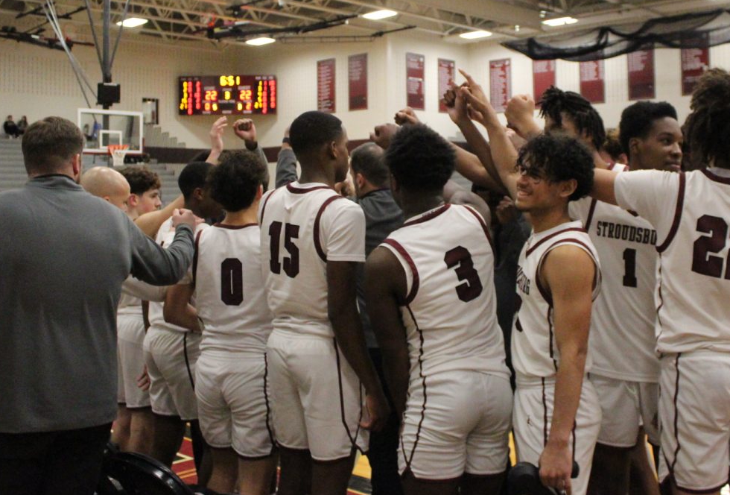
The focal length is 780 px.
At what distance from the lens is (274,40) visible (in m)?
21.0

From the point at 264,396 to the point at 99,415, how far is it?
2.20ft

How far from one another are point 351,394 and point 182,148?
2127cm

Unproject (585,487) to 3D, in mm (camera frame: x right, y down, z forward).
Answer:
(643, 702, 2277)

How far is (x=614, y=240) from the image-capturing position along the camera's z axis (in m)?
2.67

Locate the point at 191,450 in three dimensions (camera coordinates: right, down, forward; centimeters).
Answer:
(-110, 129, 503)

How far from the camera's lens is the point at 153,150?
22.6 m

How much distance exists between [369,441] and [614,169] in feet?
4.70

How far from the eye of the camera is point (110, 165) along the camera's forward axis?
54.1 ft

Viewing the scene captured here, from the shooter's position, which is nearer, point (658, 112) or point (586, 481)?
point (586, 481)

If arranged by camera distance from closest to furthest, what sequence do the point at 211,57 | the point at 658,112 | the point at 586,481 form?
1. the point at 586,481
2. the point at 658,112
3. the point at 211,57

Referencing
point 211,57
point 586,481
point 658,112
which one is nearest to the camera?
point 586,481

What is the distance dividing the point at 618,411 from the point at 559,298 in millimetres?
610

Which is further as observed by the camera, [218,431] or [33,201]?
[218,431]

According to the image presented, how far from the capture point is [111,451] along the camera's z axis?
3113 millimetres

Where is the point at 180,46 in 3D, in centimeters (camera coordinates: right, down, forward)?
(-550, -600, 2342)

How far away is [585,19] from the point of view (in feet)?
62.4

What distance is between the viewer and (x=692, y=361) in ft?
7.45

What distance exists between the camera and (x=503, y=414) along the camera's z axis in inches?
95.7

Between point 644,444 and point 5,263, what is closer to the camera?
point 5,263

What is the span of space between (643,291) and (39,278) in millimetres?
1968

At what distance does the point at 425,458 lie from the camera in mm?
2365

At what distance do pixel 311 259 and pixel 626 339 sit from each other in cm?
110
